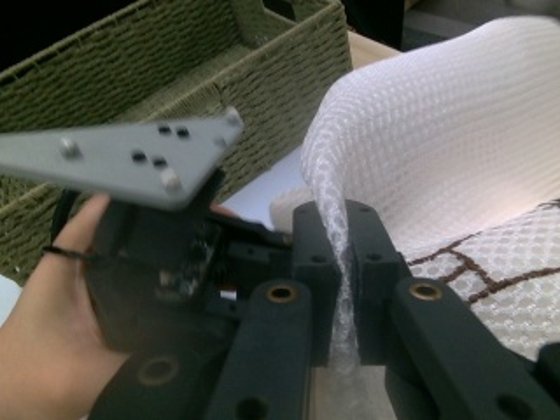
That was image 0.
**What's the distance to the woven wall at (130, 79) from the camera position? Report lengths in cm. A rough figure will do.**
53

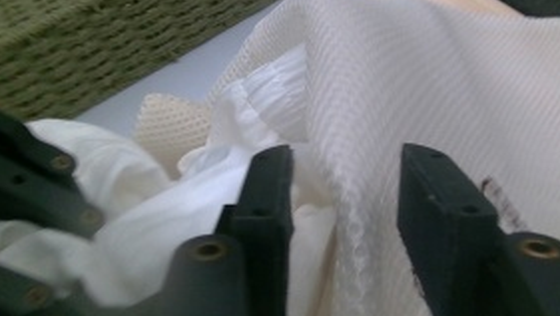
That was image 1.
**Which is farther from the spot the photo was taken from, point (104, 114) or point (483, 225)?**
point (104, 114)

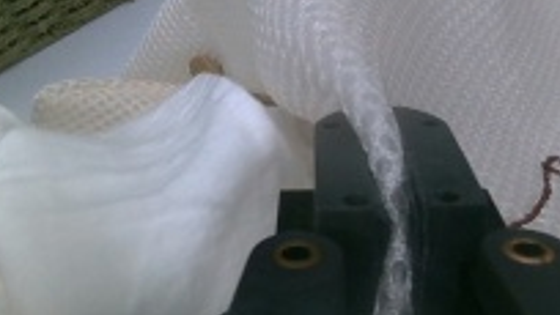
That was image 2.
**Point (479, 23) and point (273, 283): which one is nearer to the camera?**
point (273, 283)

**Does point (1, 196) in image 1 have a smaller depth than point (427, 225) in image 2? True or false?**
False.

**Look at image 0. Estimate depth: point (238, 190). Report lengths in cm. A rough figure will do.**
41

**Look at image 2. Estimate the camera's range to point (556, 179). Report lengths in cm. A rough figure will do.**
18

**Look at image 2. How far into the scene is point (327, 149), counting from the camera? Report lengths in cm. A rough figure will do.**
9

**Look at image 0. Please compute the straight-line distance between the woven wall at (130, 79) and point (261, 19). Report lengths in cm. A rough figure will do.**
20

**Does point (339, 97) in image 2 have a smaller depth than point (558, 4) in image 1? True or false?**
True.

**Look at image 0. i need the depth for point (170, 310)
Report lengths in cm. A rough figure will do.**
15

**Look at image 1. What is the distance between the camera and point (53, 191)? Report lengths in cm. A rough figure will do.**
15

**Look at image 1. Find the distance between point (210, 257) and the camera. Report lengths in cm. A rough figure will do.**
7

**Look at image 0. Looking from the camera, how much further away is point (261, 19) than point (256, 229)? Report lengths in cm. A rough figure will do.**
31

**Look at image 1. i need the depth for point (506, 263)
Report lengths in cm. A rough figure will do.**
7

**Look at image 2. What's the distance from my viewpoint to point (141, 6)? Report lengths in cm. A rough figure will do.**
35

